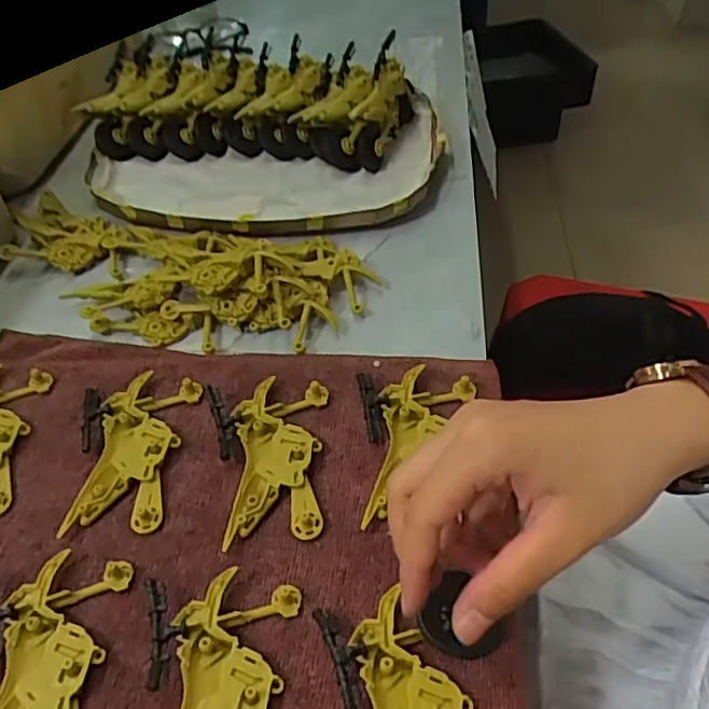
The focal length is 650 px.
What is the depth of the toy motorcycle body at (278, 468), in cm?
35.7
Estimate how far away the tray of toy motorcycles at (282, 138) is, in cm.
55.9
